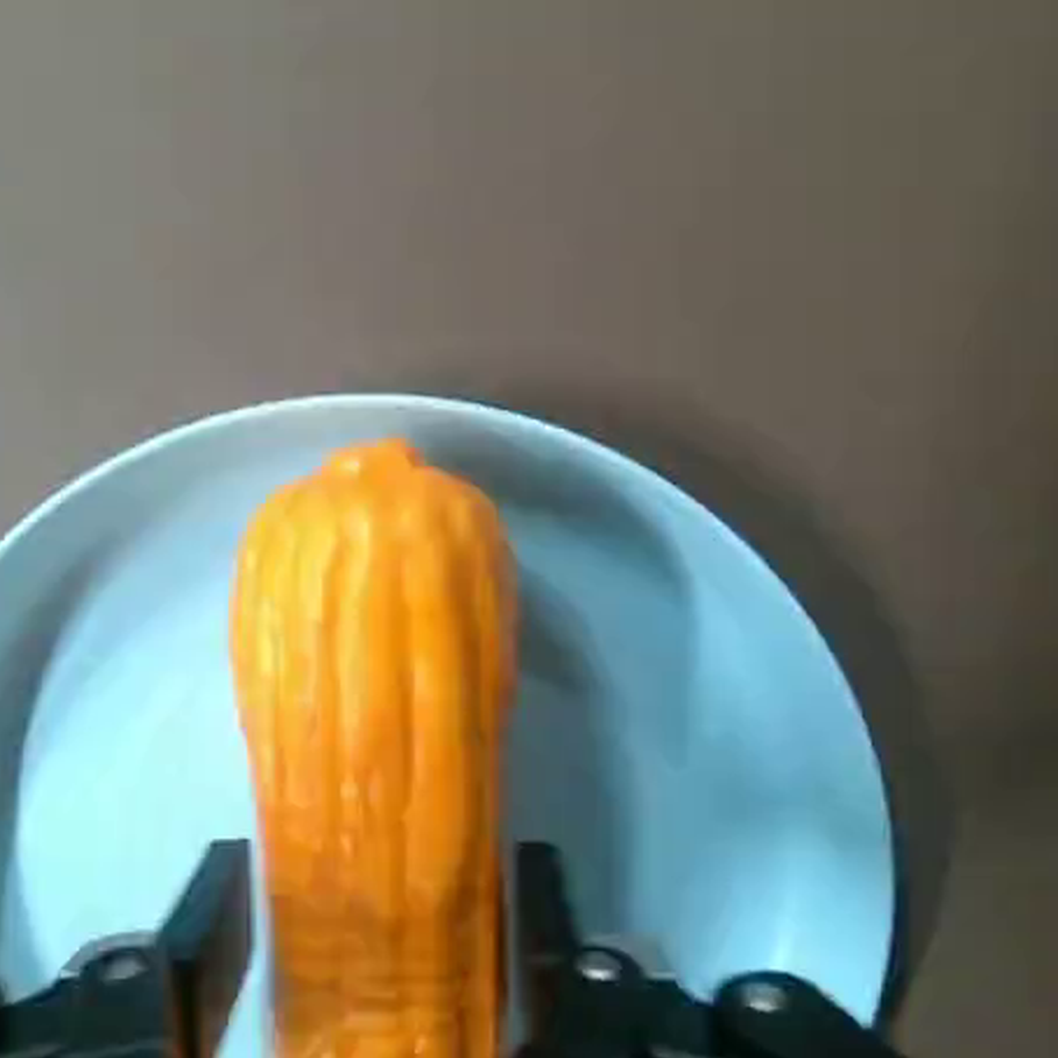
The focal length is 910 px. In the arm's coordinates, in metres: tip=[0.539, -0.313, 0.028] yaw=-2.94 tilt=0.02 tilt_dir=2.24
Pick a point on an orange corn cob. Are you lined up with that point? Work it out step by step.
Orange corn cob: pixel (378, 700)
Where the gripper would land: (387, 879)
Error right in the image ≈ 0.001 m
Error up in the image ≈ 0.041 m
Image right, in the arm's axes = (cos(yaw), sin(yaw)) = (cos(-2.94), sin(-2.94)) = (-0.980, -0.200)
Image up, in the arm's axes = (-sin(yaw), cos(yaw)) = (0.200, -0.980)
Move = error right · image right + error up · image up = 0.001 · (-0.980, -0.200) + 0.041 · (0.200, -0.980) = (0.007, -0.040) m
Target = tip + move = (0.539, -0.313) + (0.007, -0.040) = (0.546, -0.353) m
Length of the move = √(0.007² + (-0.040)²) = 0.041 m
Lined up (within 0.02 m)? 0.041 ≥ 0.02, so no
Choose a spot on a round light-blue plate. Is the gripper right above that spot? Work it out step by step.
Round light-blue plate: pixel (711, 772)
Where the gripper would land: (387, 879)
Error right in the image ≈ 0.061 m
Error up in the image ≈ 0.012 m
Image right, in the arm's axes = (cos(yaw), sin(yaw)) = (cos(-2.94), sin(-2.94)) = (-0.980, -0.200)
Image up, in the arm's axes = (-sin(yaw), cos(yaw)) = (0.200, -0.980)
Move = error right · image right + error up · image up = 0.061 · (-0.980, -0.200) + 0.012 · (0.200, -0.980) = (-0.057, -0.024) m
Target = tip + move = (0.539, -0.313) + (-0.057, -0.024) = (0.482, -0.337) m
Length of the move = √((-0.057)² + (-0.024)²) = 0.062 m
Lined up (within 0.02 m)? 0.062 ≥ 0.02, so no
